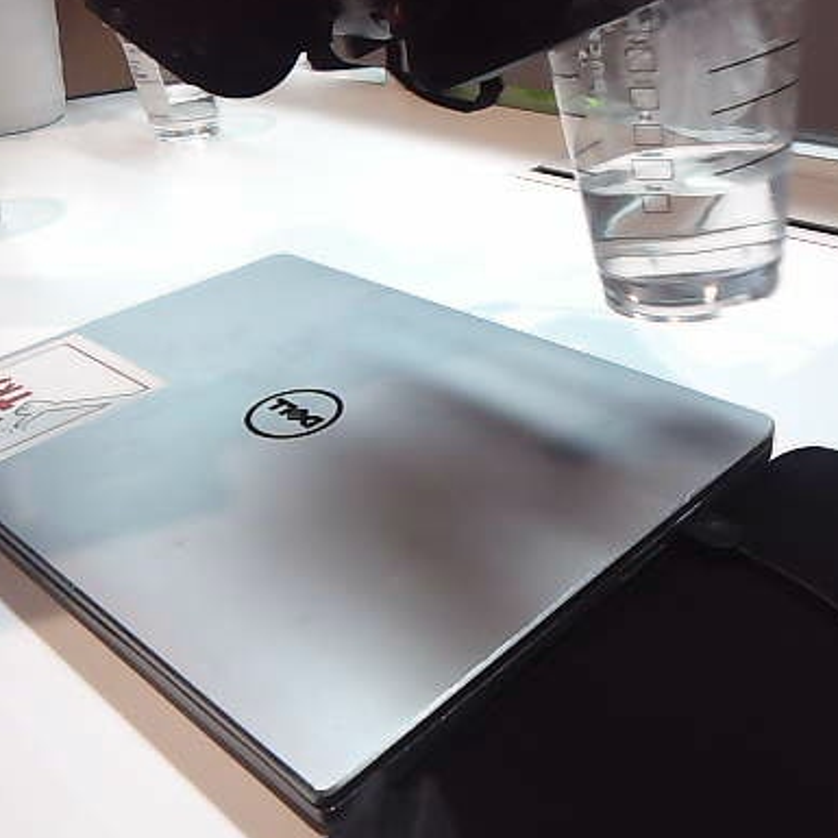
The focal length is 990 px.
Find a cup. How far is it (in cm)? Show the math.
Position in the image: (675, 94)
Edges: (558, 103), (792, 122)
Size in pixels = √((792 - 558)² + (122 - 103)²) = 235 px
Actual size ≈ 7.4 cm
Distance = focal length × actual size / size in pixels = 990 × 7.4 / 235 = 31.2 cm
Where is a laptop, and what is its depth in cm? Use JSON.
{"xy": [323, 493], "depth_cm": 35.8}
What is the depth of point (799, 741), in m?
0.27
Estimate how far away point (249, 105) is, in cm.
99.0
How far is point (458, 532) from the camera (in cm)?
33.3
